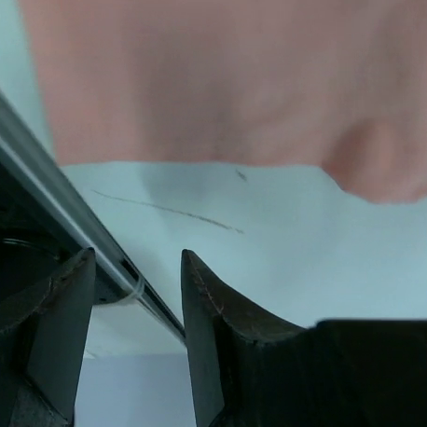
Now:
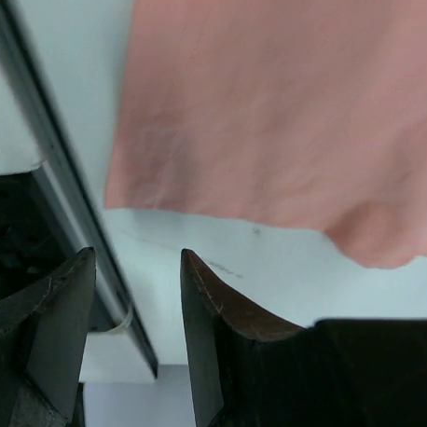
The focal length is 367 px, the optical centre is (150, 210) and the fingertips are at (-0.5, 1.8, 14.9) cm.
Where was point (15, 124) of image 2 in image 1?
out of view
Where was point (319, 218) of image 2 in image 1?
[308, 149]
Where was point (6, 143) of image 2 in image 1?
out of view
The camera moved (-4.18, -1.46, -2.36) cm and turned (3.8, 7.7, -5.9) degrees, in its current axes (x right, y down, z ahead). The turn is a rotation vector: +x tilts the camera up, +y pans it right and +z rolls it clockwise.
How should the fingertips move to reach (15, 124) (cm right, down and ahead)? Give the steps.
In image 1: out of view, so can't triangulate
Depth ≈ 15.6 cm
Right of the camera = (x - centre x) · depth / focal length = (15 - 150) · 15.6 / 367 = -5.7 cm
Down from the camera = (y - centre y) · depth / focal length = (124 - 210) · 15.6 / 367 = -3.7 cm
From the fingertips = (right, down, depth) - fingertips = (-5.7, -3.7, 15.6) - (-0.5, 1.8, 14.9) = (-5.2, -5.5, 0.7) cm
Would the fingertips close on that exact spot? no
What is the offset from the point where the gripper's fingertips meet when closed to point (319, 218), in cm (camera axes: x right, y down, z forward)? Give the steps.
In image 1: (308, 149)
Lens distortion: small
With the camera's turn undone = (308, 149) rotated by (-3.8, -7.7, 5.9) degrees = (255, 189)
Parallax in x = 255 - 319 = -64 px
Pixels from centre = 255 - 150 = 105 px
Depth = (focal length · move right - pixels from centre · move ahead) / parallax = (367 · (-4.18) - 105 · (-2.36)) / (-64) = (-1534.06 - (-247.8)) / (-64) = -1286.26 / (-64) = 20.1 cm
Right of the camera = (x - centre x) · depth / focal length = (319 - 150) · 20.1 / 367 = 9.3 cm
Down from the camera = (y - centre y) · depth / focal length = (218 - 210) · 20.1 / 367 = 0.4 cm
From the fingertips = (right, down, depth) - fingertips = (9.3, 0.4, 20.1) - (-0.5, 1.8, 14.9) = (9.8, -1.4, 5.2) cm
Would the fingertips close on that exact spot? no
